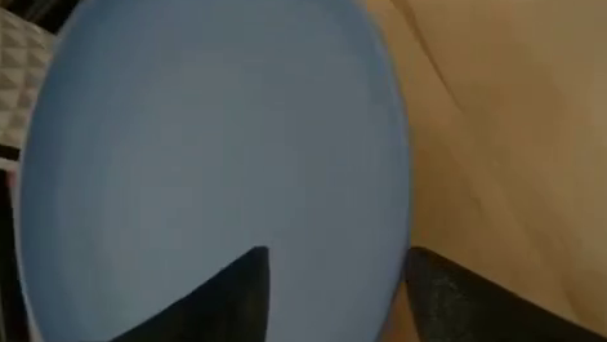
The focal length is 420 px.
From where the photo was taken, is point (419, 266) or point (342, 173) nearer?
point (419, 266)

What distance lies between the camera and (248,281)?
8.1 centimetres

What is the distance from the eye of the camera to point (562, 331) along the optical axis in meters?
0.061

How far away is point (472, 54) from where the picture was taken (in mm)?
213

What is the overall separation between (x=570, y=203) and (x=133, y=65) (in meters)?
0.228

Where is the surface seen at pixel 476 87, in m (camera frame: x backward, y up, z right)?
(-0.209, 0.041, 0.086)

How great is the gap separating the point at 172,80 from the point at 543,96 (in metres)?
0.185

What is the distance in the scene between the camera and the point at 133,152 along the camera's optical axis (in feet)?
0.779

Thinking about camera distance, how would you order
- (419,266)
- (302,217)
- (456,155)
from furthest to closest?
(456,155) → (302,217) → (419,266)

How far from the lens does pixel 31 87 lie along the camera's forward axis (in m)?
0.347

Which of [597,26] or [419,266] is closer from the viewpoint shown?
[419,266]

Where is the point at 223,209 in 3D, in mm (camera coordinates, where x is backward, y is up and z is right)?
(-209, -20, -40)

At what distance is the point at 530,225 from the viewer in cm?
18.6

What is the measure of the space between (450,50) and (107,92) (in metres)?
0.188

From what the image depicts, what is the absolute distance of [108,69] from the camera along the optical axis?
23.5cm

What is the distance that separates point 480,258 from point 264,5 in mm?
152

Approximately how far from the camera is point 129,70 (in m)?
0.233

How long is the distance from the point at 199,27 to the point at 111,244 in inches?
4.92

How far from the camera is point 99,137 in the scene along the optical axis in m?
0.241

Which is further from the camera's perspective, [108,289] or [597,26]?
[108,289]

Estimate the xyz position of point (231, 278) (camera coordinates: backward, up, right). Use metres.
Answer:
(-0.084, -0.022, -0.015)

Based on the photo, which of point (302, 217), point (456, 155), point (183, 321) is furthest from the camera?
point (456, 155)

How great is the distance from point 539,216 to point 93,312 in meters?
0.225
